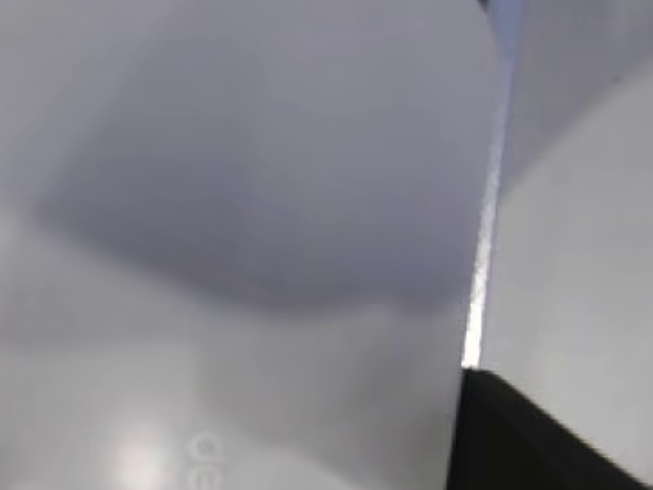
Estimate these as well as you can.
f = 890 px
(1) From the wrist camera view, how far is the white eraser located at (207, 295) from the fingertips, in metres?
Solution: about 0.028 metres
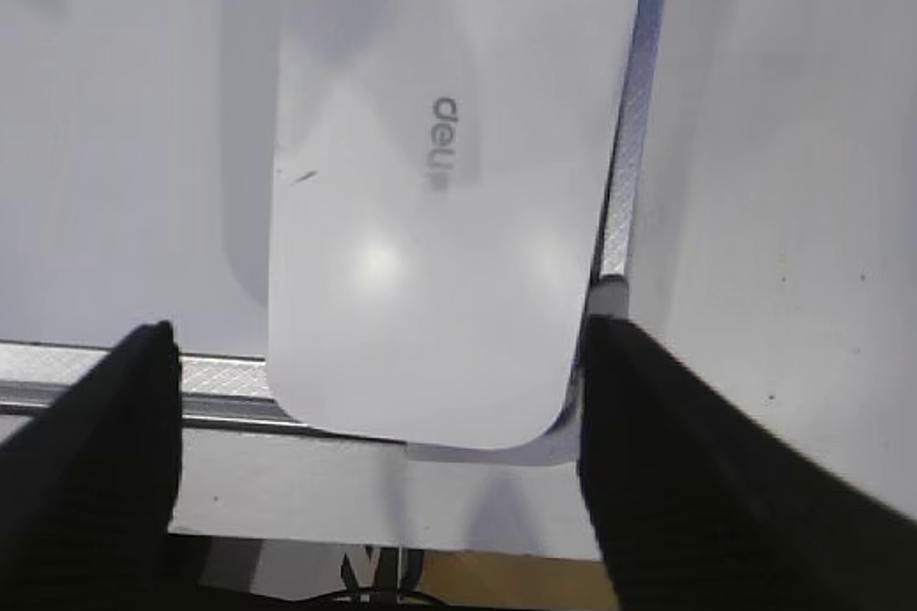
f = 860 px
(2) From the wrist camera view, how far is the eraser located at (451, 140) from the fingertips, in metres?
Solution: about 0.051 metres
